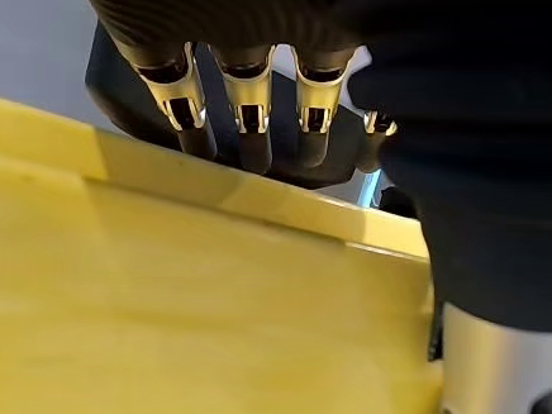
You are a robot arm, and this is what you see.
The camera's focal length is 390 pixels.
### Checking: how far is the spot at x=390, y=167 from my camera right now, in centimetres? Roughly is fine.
8 centimetres, roughly.

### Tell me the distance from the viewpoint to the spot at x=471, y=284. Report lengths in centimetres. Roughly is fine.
Approximately 8 centimetres.

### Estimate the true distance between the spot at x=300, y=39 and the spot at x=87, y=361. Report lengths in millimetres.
Roughly 87 millimetres.

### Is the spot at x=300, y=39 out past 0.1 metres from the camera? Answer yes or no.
no

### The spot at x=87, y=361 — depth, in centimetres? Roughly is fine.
Roughly 9 centimetres from the viewpoint.

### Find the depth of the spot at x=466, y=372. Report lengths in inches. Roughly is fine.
The spot at x=466, y=372 sits about 3 inches away.

